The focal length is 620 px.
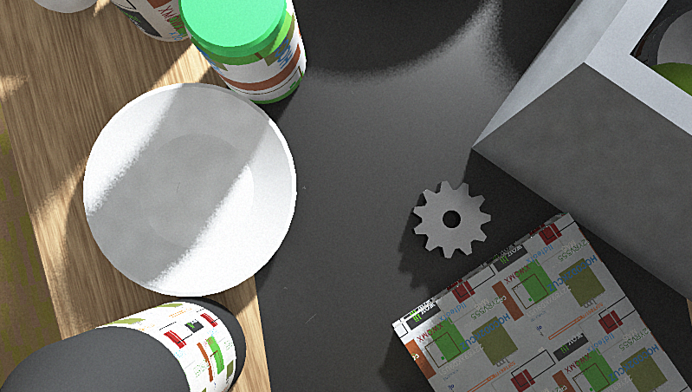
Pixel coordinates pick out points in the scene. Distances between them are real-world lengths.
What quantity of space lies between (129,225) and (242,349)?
4.70 inches

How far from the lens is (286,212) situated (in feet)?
1.400

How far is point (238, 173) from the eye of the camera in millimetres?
447

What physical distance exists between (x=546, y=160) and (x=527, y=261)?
0.088 meters

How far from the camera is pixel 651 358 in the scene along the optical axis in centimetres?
41.6

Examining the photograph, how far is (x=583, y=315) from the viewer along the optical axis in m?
0.419

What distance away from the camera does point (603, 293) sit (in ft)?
1.376

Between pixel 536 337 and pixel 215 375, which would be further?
pixel 536 337

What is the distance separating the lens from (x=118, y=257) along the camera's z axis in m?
0.426

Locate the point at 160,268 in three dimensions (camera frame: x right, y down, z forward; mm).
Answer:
(-130, 51, 432)

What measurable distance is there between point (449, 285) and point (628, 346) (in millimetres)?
123

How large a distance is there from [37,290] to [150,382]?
98.9 cm

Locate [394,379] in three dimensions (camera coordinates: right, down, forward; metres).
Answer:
(0.034, 0.130, 0.440)

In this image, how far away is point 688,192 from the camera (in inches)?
10.83

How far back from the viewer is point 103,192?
0.434 metres

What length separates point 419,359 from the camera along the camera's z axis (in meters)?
0.418

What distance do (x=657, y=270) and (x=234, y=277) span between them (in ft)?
0.946

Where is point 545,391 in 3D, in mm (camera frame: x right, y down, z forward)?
(133, 130, 416)

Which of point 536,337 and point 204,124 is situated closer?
point 536,337

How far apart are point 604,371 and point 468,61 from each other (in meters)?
0.234
